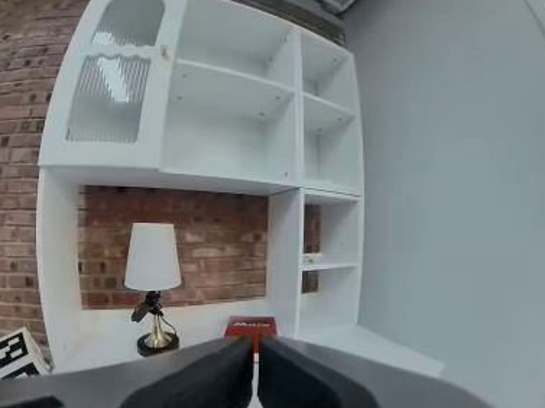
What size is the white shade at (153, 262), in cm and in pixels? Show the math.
True size ≈ 17.1 cm
Edges: (153, 224), (153, 290)
Size in the image = 290 − 224 = 66 px
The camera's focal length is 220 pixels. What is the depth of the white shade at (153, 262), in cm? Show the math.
Depth = focal length × true size / size in the image = 220 × 17.1 / 66 = 57.0 cm
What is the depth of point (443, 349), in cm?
67.0
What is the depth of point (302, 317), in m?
0.880
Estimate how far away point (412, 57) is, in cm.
79.1
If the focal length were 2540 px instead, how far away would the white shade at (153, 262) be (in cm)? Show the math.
Depth = focal length × true size / size in the image = 2540 × 17.1 / 66 = 658.1 cm
